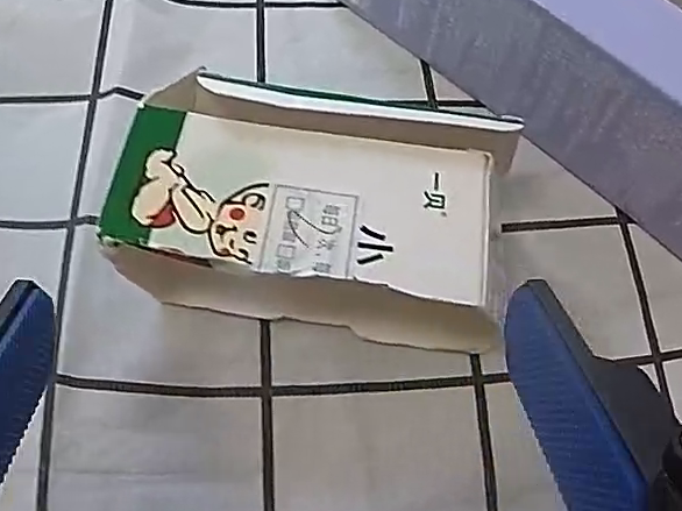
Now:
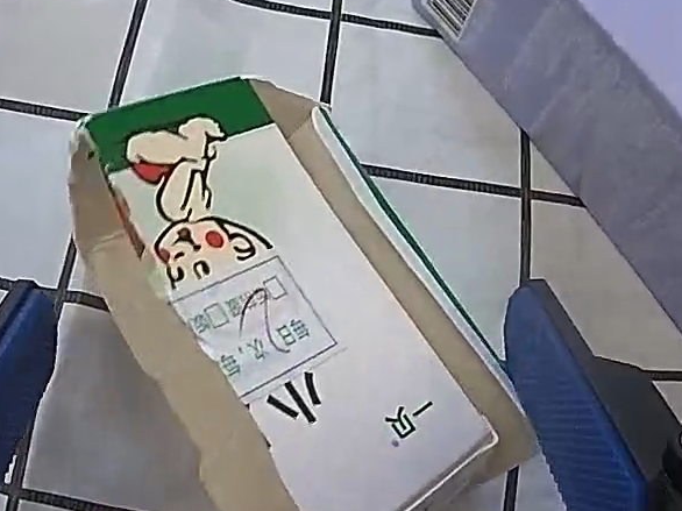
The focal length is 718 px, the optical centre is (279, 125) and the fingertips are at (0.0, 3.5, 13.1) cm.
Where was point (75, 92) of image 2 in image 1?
[65, 81]
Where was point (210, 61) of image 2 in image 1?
[168, 50]
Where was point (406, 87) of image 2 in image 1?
[326, 50]
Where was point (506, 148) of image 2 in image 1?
[411, 75]
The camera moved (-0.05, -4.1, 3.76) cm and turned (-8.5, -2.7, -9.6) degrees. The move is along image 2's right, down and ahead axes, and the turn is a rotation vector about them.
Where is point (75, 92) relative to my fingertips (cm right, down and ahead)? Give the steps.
Same point in image 1: (65, 81)
Lens distortion: small
With the camera's turn undone = (65, 81) rotated by (8.5, 2.7, 9.6) degrees = (116, -59)
Parallax in y = -59 - 92 = -151 px
Pixels from centre = -59 - 125 = -184 px
Depth = (focal length × move down - pixels from centre × move ahead) / parallax = (718 × (-4.1) - (-184) × 3.76) / (-151) = (-2943.8 - (-691.84)) / (-151) = -2251.96 / (-151) = 14.9 cm
Right of the camera ≈ -4.4 cm
Down from the camera ≈ -0.7 cm
From the fingertips = (right, down, depth) - fingertips = (-4.4, -0.7, 14.9) - (0.0, 3.5, 13.1) = (-4.4, -4.2, 1.8) cm
Between the fingers? no
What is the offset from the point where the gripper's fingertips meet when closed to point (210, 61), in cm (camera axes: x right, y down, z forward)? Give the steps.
Same point in image 1: (168, 50)
Lens distortion: small
With the camera's turn undone = (168, 50) rotated by (8.5, 2.7, 9.6) degrees = (223, -74)
Parallax in y = -74 - 61 = -135 px
Pixels from centre = -74 - 125 = -199 px
Depth = (focal length × move down - pixels from centre × move ahead) / parallax = (718 × (-4.1) - (-199) × 3.76) / (-135) = (-2943.8 - (-748.24)) / (-135) = -2195.56 / (-135) = 16.3 cm
Right of the camera = (x - centre x) × depth / focal length = (210 - 279) × 16.3 / 718 = -1.6 cm
Down from the camera = (y - centre y) × depth / focal length = (61 - 125) × 16.3 / 718 = -1.5 cm
From the fingertips = (right, down, depth) - fingertips = (-1.6, -1.5, 16.3) - (0.0, 3.5, 13.1) = (-1.6, -5.0, 3.2) cm
Between the fingers? no
